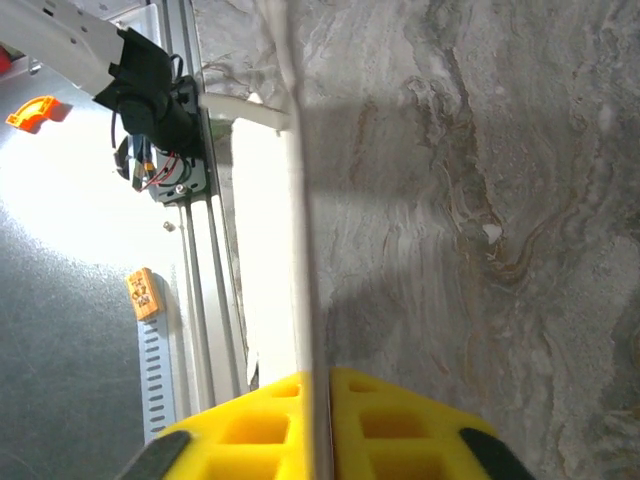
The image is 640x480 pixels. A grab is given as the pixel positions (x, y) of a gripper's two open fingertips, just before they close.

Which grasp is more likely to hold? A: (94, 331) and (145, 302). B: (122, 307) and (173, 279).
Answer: B

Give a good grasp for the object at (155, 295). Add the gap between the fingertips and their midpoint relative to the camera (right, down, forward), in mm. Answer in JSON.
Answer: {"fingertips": [[130, 305], [166, 285]], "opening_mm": 53, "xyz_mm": [-212, 68, 477]}

